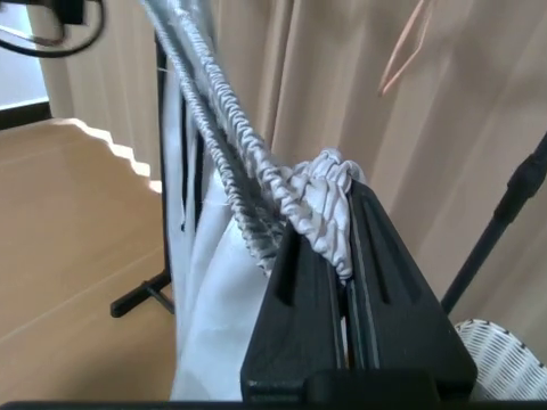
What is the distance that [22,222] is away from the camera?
4.304ft

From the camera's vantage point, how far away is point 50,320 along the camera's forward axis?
3.437ft

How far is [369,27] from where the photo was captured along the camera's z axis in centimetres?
68.9

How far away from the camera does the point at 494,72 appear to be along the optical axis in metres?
0.602

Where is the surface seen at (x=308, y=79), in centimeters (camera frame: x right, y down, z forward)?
(7.9, -28.1, 82.7)

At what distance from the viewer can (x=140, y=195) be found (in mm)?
1450

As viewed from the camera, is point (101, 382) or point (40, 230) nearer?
point (101, 382)

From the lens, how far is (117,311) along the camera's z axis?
106.3cm

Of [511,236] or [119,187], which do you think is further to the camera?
[119,187]

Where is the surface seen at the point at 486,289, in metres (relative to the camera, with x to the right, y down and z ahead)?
(0.485, 0.194, 0.805)

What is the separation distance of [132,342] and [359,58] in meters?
0.890

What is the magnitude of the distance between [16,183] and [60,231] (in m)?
0.346

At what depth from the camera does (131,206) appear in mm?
1399

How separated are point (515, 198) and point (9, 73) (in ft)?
7.025

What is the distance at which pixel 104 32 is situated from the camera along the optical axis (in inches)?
46.63

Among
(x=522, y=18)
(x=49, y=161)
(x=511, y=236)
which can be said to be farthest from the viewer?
(x=49, y=161)

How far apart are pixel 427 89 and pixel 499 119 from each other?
14.1cm

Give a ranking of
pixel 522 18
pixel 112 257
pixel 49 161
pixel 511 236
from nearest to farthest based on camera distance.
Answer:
pixel 522 18 → pixel 511 236 → pixel 112 257 → pixel 49 161

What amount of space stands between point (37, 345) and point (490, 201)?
44.62 inches

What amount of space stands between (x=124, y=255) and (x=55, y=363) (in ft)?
1.181

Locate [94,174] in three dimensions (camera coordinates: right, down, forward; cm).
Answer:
(-69.9, -11.8, 152.0)

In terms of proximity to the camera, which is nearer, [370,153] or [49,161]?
[370,153]

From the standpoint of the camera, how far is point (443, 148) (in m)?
0.711
